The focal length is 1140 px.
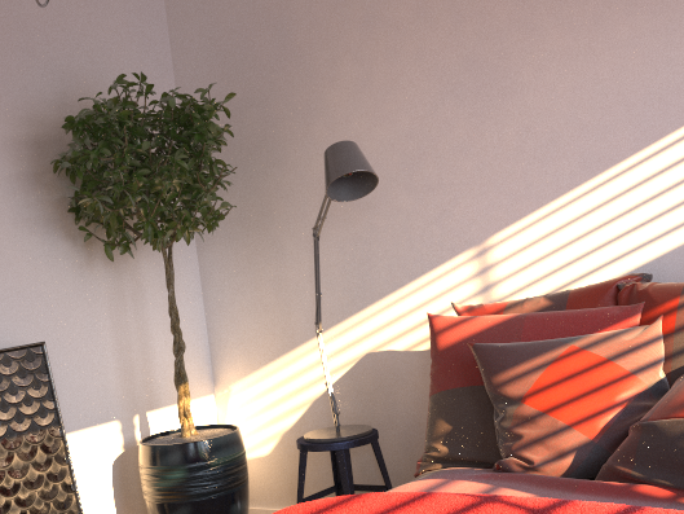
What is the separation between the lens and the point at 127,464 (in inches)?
192

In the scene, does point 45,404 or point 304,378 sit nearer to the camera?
point 45,404

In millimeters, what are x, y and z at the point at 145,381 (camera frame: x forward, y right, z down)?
(5010, -861, 545)

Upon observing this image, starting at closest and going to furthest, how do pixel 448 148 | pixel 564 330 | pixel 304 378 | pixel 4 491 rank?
pixel 564 330, pixel 4 491, pixel 448 148, pixel 304 378

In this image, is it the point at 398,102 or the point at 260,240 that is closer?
the point at 398,102

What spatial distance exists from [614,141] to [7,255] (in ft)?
7.70

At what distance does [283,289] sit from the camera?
199 inches

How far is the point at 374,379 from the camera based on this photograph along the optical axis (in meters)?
4.80

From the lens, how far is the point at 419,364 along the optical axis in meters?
4.66

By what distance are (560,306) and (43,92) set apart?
7.44 ft

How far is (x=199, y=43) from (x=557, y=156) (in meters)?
1.84

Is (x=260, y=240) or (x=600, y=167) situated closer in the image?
(x=600, y=167)

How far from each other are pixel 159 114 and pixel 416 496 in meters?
2.42

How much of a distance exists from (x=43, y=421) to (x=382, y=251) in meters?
1.50

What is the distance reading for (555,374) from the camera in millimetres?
3455

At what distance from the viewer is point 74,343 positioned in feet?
15.5

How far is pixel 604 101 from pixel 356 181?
929 mm

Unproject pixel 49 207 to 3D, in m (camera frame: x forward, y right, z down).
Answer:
(4.68, -1.19, -0.20)

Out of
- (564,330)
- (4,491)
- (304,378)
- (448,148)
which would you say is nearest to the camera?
(564,330)

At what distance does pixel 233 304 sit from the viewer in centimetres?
523

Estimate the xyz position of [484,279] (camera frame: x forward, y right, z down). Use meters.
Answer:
(4.45, 0.55, 0.09)

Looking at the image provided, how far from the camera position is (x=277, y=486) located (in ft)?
17.0

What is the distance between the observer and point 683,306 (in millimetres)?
3648
